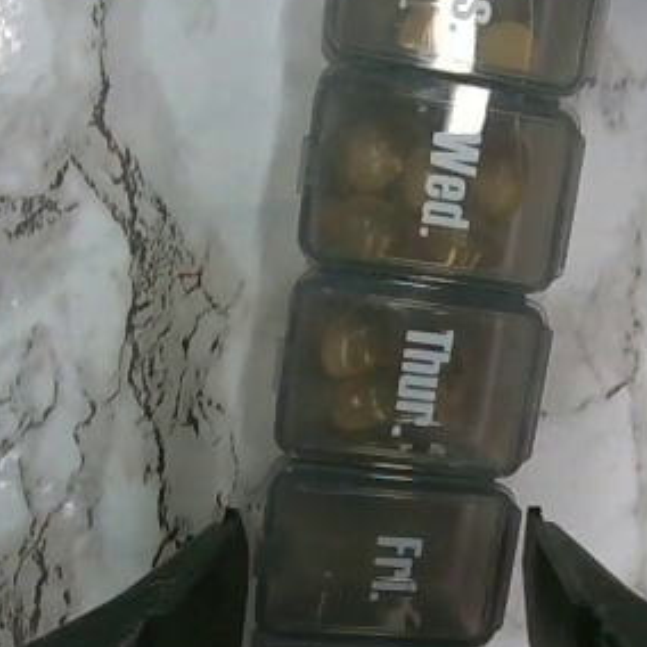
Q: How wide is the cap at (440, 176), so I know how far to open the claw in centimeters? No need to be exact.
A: 3 centimetres
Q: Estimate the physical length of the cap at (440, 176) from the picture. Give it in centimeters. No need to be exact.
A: 4 centimetres
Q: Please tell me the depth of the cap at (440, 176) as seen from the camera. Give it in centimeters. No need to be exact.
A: 13 centimetres
